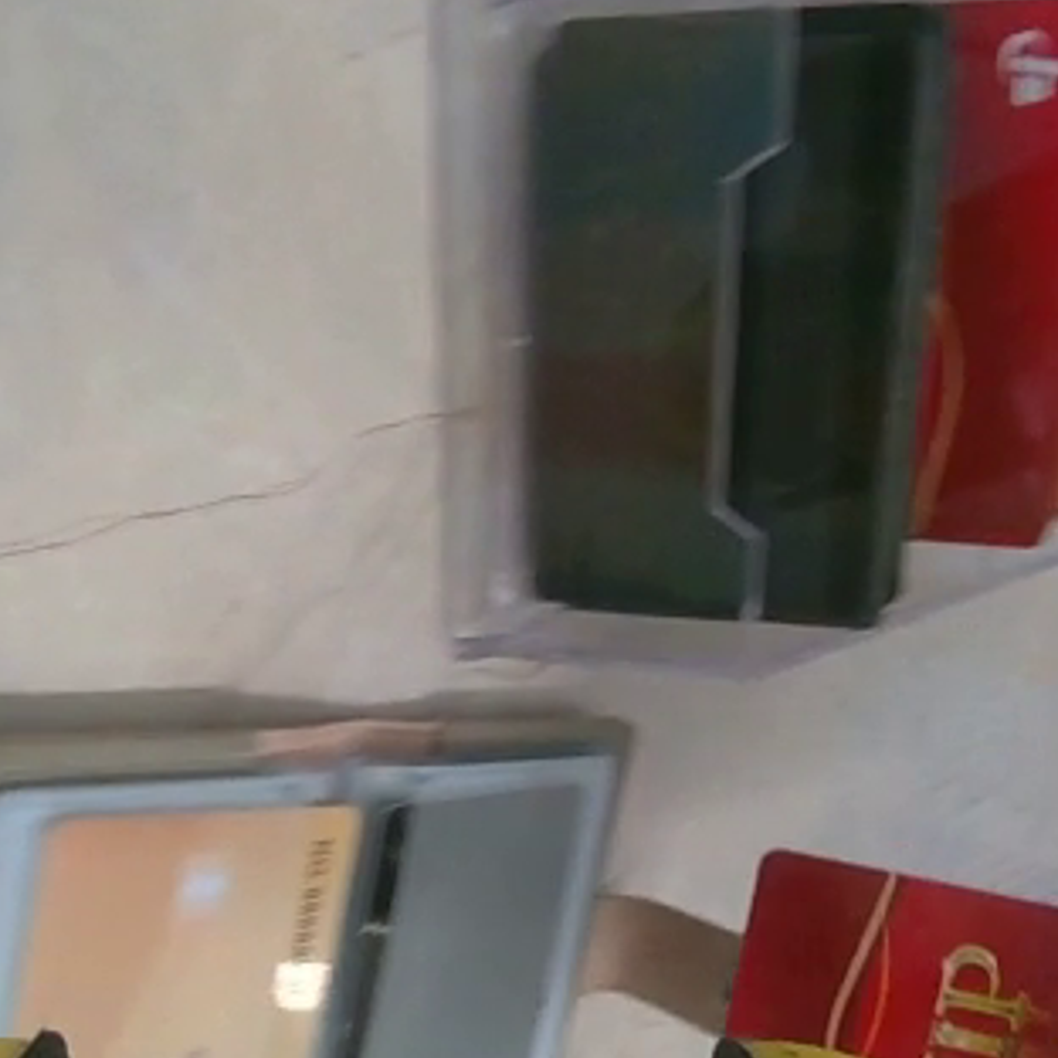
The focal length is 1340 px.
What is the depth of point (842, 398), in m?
0.20
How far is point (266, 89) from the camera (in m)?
0.17
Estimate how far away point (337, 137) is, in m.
0.18
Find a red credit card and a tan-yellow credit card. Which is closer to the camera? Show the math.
Red credit card: pixel (1035, 59), depth ≈ 20.3 cm
Tan-yellow credit card: pixel (184, 927), depth ≈ 17.8 cm
Depths: 17.8 < 20.3
Answer: tan-yellow credit card
